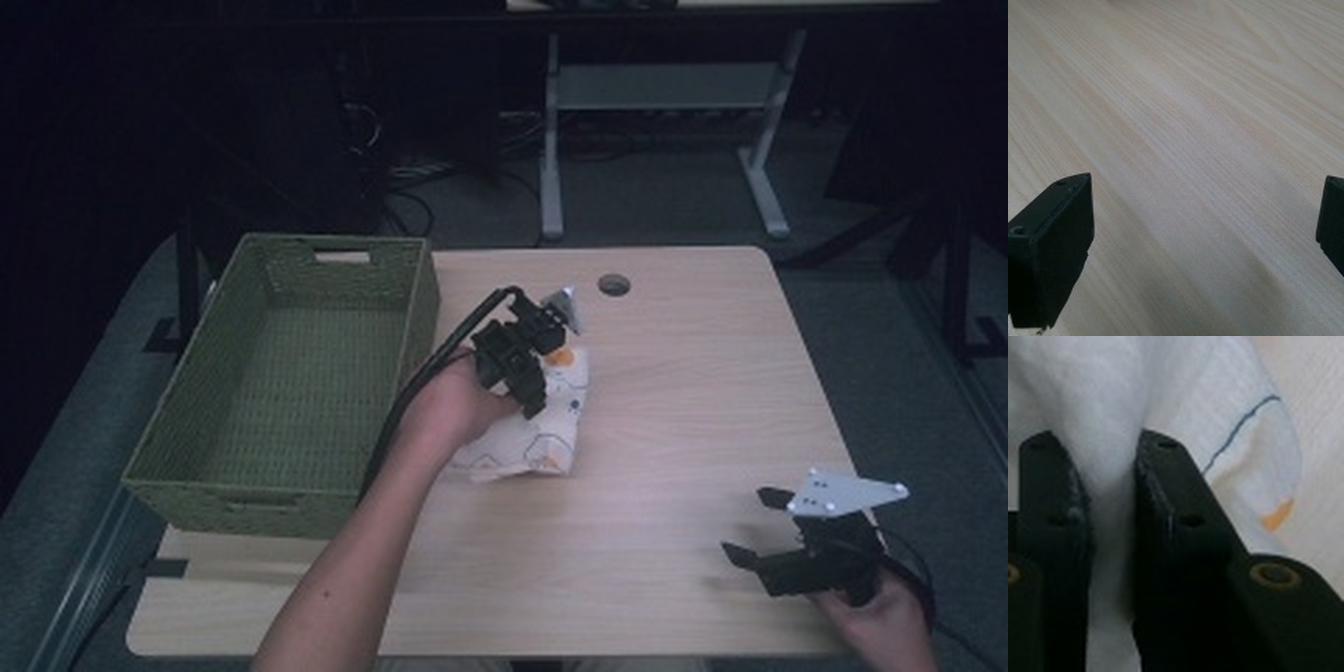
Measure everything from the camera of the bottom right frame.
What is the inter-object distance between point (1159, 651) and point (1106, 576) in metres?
0.02

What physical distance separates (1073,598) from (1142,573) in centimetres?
1.4

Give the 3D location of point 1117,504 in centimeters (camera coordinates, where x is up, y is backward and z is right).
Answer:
(0.0, -9.6, -0.9)

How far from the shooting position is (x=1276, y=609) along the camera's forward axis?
71 mm

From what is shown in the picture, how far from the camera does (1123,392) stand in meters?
0.09

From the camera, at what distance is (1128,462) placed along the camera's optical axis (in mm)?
95

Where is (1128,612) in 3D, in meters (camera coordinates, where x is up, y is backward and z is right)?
(-0.017, -0.099, -0.008)

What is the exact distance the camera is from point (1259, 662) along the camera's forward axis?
6.7 cm

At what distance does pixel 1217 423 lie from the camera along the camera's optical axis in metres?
0.13

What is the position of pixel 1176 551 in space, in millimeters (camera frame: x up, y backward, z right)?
(-6, -79, 0)

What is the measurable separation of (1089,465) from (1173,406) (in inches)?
1.42

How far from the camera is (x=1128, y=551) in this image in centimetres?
9.8

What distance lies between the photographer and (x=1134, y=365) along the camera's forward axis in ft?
0.30

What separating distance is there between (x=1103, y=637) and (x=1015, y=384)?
4.4 centimetres

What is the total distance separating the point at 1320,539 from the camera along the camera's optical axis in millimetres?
245

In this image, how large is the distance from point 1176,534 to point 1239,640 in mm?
15

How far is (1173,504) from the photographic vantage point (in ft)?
0.28
